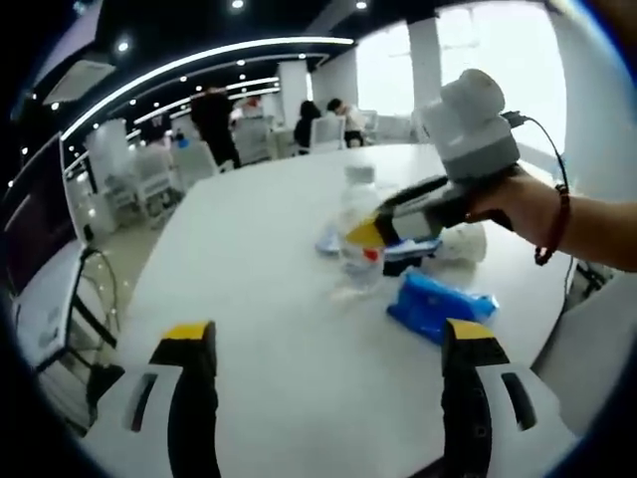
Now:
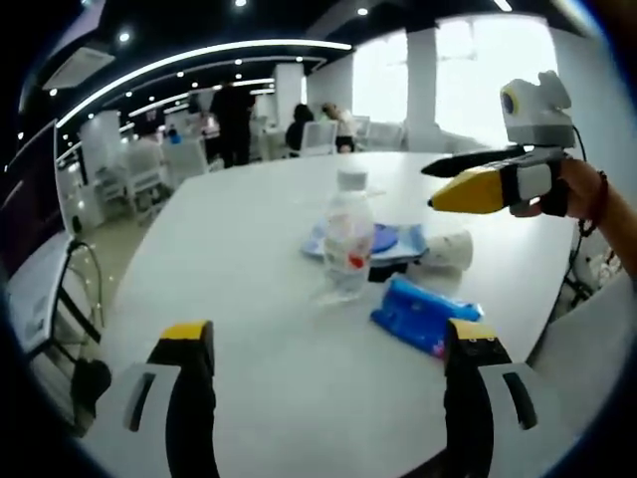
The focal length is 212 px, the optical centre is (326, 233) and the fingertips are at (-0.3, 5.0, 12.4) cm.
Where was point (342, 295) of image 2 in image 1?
[358, 289]
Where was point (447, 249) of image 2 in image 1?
[460, 241]
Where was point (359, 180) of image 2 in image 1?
[368, 174]
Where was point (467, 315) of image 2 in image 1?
[482, 307]
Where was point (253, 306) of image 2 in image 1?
[267, 303]
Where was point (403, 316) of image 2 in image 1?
[419, 310]
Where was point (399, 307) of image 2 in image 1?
[415, 301]
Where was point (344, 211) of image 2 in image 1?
[355, 206]
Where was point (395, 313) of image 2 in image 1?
[411, 307]
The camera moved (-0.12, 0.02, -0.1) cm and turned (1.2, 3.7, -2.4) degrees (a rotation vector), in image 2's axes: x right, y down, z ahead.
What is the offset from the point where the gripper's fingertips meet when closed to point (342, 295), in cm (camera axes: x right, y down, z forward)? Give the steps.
Match in image 1: (358, 289)
Lens distortion: small
Without the rotation = (358, 289) rotated by (-1.2, -3.7, 2.4) degrees = (342, 294)
Disparity in y = 294 - 295 = -1 px, too small to triangulate
Estimated depth ≈ 28.2 cm
Right of the camera ≈ 2.2 cm
Down from the camera ≈ 8.5 cm
Offset = (right, down, depth) - fingertips = (2.2, 8.5, 28.2) - (-0.3, 5.0, 12.4) = (2.5, 3.5, 15.8) cm
Would the fingertips close on that exact spot? no
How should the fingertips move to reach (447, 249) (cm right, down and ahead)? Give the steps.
Match in image 1: (460, 241)
Lens distortion: too large to triangulate
Estimated depth ≈ 29.7 cm
Right of the camera ≈ 19.2 cm
Down from the camera ≈ 2.5 cm
Offset = (right, down, depth) - fingertips = (19.2, 2.5, 29.7) - (-0.3, 5.0, 12.4) = (19.5, -2.5, 17.3) cm
Would the fingertips close on that exact spot? no
